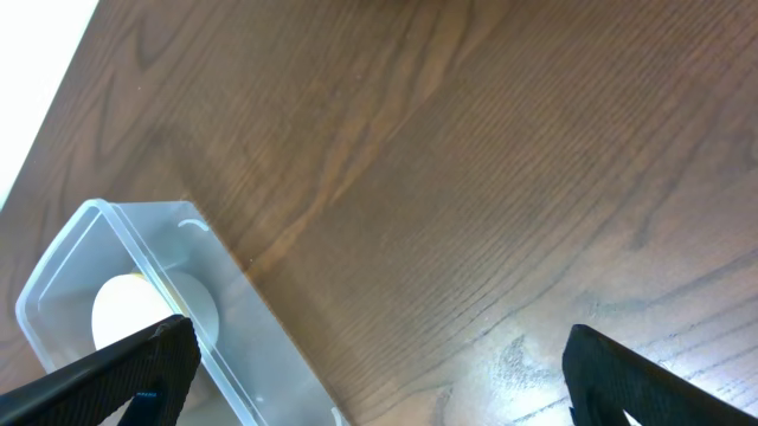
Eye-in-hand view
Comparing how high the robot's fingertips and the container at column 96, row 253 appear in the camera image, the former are lower.
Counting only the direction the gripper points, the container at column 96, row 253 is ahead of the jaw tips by 0.243 m.
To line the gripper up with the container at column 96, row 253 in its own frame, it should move 0.271 m to the left and 0.118 m down.
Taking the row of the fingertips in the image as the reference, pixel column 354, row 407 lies below it.
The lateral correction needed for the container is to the left.
